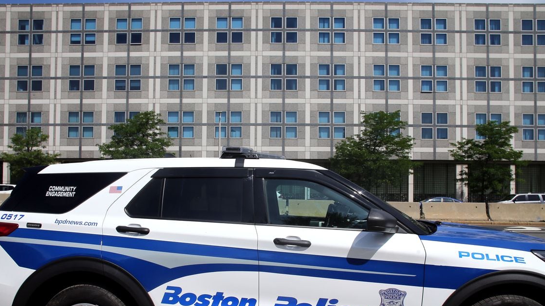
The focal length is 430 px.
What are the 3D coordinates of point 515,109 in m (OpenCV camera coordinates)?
(22.98, -4.15, 40.03)

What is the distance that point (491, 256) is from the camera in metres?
3.20

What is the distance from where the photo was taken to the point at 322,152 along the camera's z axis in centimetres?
4015

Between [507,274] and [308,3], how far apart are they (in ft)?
132

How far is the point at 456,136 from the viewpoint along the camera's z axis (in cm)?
3981

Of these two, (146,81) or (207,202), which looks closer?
(207,202)

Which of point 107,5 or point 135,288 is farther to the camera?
point 107,5

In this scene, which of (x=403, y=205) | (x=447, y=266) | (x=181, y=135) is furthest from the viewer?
(x=181, y=135)

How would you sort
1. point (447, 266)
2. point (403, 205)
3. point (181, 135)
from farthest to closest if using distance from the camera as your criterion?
point (181, 135)
point (403, 205)
point (447, 266)

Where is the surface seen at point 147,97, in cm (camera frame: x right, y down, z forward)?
(-1195, -534, 4067)

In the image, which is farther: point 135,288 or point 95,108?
point 95,108

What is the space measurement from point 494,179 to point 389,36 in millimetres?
16563

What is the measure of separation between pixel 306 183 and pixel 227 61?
38235 millimetres

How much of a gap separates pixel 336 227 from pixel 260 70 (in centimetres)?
3790

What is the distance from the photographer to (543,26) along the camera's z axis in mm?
40154

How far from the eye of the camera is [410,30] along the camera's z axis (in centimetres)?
4037

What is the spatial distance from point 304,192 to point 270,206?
1.02 feet

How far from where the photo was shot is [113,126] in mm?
33585

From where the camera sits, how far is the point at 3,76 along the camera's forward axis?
4120 cm

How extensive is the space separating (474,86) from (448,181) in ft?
31.1

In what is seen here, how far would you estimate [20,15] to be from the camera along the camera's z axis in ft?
136

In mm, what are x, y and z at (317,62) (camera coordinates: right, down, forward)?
(4261, -8618, 40265)

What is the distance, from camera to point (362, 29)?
132 ft
